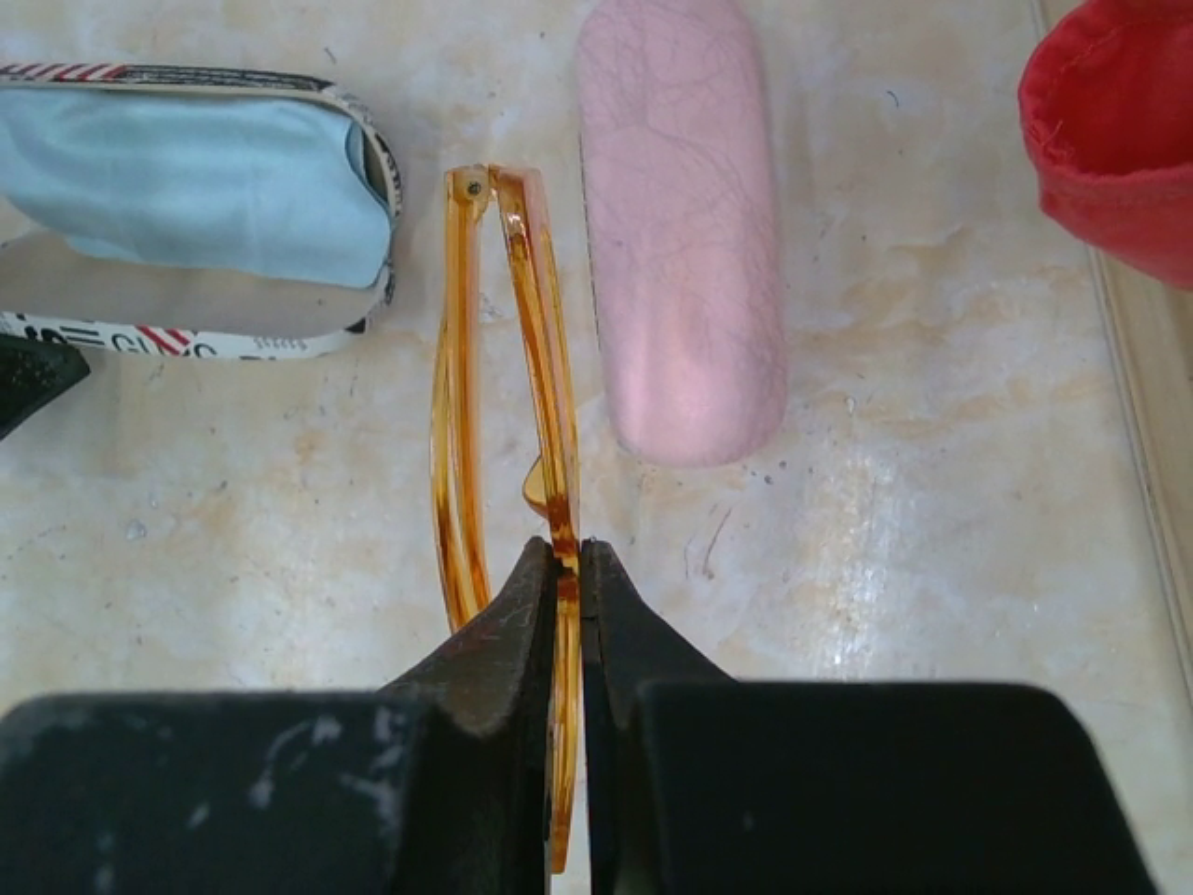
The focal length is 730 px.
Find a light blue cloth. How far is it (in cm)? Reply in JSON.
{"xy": [250, 185], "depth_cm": 26.0}
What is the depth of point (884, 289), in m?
0.26
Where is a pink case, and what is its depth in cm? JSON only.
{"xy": [673, 107], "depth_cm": 22.8}
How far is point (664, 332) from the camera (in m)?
0.23
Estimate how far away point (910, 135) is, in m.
0.25
